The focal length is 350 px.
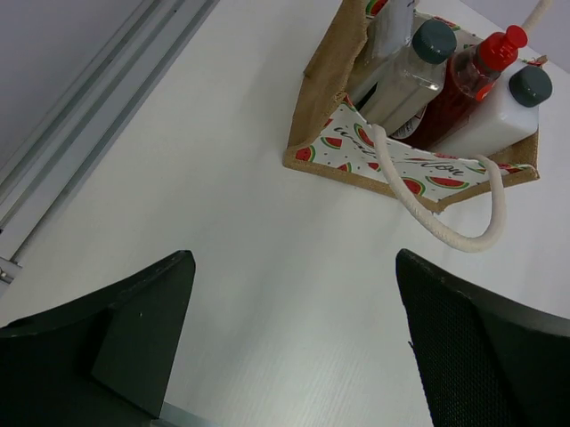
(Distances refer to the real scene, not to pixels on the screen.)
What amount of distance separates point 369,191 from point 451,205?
4.80 inches

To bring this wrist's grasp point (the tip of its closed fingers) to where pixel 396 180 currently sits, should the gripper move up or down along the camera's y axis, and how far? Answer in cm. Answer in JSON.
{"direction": "up", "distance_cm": 4.3}

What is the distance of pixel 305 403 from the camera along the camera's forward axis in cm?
36.3

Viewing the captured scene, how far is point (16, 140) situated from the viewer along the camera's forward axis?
366mm

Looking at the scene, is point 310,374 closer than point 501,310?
No

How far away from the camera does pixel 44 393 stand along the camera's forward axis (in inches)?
2.55

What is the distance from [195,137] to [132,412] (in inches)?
13.53

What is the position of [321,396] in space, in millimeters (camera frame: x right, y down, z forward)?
(35, 195, 369)

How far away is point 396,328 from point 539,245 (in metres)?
0.26

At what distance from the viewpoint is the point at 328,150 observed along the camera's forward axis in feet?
1.33

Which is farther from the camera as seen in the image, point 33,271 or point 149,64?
point 149,64

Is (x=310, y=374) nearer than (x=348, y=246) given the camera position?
Yes

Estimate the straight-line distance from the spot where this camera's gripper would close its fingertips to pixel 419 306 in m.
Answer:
0.06

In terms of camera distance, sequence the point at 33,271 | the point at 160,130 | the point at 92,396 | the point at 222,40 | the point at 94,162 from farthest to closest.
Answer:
the point at 222,40 > the point at 160,130 > the point at 94,162 > the point at 33,271 > the point at 92,396

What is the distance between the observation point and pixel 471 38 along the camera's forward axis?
0.33m

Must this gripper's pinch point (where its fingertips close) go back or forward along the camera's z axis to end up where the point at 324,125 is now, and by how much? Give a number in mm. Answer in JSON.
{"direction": "forward", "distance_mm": 202}

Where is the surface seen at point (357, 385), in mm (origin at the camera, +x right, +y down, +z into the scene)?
(75, 189, 381)

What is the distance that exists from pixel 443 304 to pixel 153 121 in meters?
0.38

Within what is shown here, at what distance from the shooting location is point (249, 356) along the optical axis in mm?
361

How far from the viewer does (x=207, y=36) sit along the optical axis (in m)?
0.44

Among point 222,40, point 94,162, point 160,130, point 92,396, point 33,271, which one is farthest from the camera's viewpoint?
point 222,40

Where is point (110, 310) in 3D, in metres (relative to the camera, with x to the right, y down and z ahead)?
(-0.044, 0.024, 0.085)

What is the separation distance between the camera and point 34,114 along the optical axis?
0.38 meters

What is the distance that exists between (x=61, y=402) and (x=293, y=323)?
1.066ft

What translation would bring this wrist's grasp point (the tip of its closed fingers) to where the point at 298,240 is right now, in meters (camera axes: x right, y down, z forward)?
(0.010, 0.012, 0.254)

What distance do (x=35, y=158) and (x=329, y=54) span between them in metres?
0.33

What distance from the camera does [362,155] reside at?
1.293ft
